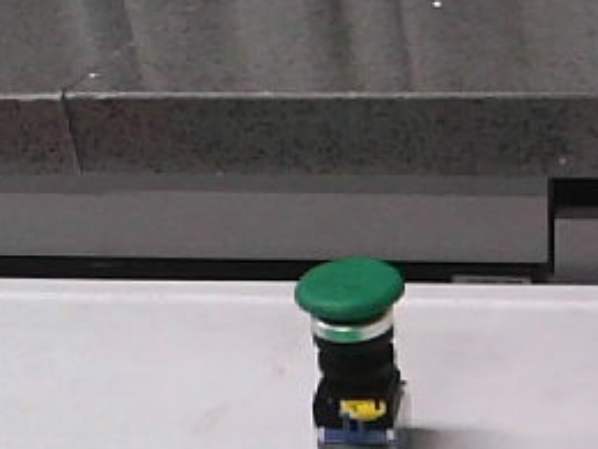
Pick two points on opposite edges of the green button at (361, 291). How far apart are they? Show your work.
Actual span ≈ 3.7 cm
Edge pixels: (295, 291), (401, 291)
Span in pixels = 401 - 295 = 106 px
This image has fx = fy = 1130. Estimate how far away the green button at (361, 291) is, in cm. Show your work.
Depth = focal length × actual span / span in pixels = 1130 × 3.7 / 106 = 39.4 cm
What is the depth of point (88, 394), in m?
0.488
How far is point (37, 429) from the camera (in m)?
0.466
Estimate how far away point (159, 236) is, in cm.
57.2
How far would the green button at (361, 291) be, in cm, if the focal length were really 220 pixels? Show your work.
Depth = focal length × actual span / span in pixels = 220 × 3.7 / 106 = 7.7 cm
